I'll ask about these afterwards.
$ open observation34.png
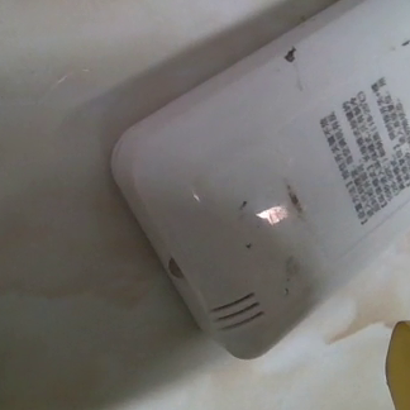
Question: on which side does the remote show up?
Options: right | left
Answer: right

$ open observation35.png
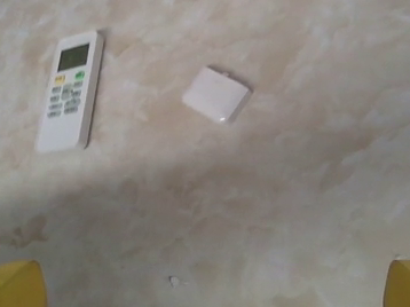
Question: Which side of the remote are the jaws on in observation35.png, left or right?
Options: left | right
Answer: right

